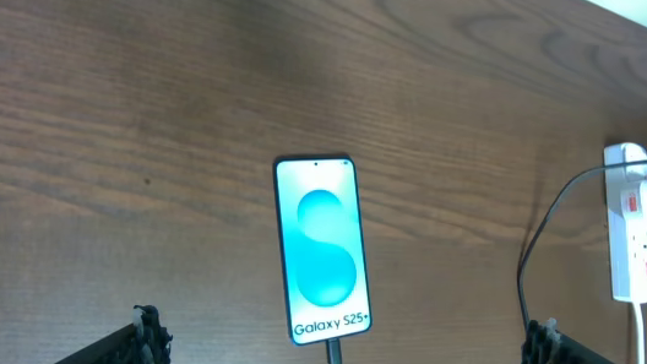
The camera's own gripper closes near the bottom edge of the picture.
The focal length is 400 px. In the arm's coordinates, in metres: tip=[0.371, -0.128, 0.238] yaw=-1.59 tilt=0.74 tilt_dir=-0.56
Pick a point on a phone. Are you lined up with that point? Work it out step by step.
Phone: pixel (315, 186)
Going straight down, the gripper lands at: (213, 293)
Gap right in the image ≈ 0.077 m
Gap up in the image ≈ 0.091 m
Image right, in the arm's axes = (cos(yaw), sin(yaw)) = (cos(-1.59), sin(-1.59)) = (-0.019, -1.000)
Image up, in the arm's axes = (-sin(yaw), cos(yaw)) = (1.000, -0.019)
Move = gap right × image right + gap up × image up = 0.077 × (-0.019, -1.000) + 0.091 × (1.000, -0.019) = (0.090, -0.079) m
New position = tip + move = (0.371, -0.128) + (0.090, -0.079) = (0.461, -0.207) m
Length of the move = √(0.090² + (-0.079)²) = 0.120 m
Lined up (within 0.02 m)? 0.120 ≥ 0.02, so no
